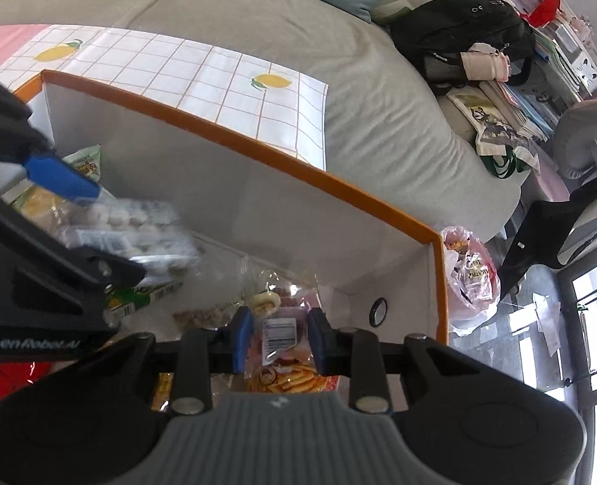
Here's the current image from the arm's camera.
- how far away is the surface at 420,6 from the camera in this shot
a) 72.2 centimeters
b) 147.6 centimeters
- a)
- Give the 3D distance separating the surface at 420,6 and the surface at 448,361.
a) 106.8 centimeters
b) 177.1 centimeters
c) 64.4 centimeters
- a)
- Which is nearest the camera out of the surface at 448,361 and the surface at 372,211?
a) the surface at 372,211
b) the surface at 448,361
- b)
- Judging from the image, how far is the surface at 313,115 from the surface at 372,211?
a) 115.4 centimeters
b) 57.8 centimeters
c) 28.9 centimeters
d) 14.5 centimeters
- c)
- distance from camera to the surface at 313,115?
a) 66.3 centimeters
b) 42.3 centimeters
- b)
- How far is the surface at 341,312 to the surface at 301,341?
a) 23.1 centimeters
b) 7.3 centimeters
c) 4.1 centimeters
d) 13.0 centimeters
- d)
